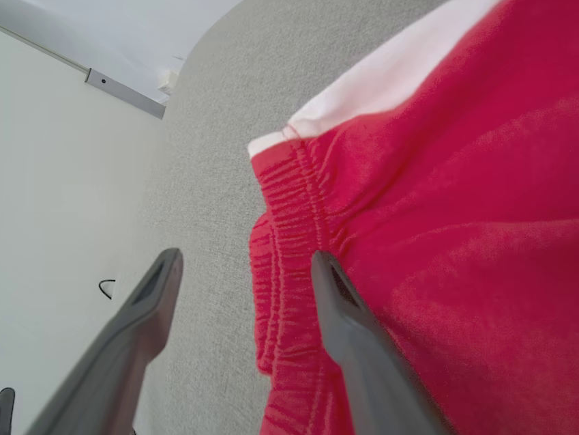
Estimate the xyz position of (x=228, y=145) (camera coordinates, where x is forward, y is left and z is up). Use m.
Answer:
(0.300, 0.056, 0.065)

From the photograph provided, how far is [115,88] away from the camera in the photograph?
90.7 cm

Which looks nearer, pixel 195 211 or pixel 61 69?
pixel 195 211

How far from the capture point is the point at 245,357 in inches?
7.91

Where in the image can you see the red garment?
(498, 205)

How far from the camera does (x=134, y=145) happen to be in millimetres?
955

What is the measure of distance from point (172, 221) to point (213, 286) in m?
0.12

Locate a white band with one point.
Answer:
[395, 81]

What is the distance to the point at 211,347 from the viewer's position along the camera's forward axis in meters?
0.23

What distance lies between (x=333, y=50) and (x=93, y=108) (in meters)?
0.86

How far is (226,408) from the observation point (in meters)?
0.20

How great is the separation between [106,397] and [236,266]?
0.18 m

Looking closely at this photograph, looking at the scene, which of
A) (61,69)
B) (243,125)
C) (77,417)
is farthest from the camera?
(61,69)

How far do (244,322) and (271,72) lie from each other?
0.20 m

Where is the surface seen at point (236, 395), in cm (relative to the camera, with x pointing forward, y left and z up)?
(19.7, 3.2, -10.5)

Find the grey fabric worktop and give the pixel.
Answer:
(212,137)

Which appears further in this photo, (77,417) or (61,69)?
(61,69)

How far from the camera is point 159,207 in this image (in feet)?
1.25

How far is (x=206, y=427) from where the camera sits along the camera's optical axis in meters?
0.21

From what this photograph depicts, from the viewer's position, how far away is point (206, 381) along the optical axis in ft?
0.72
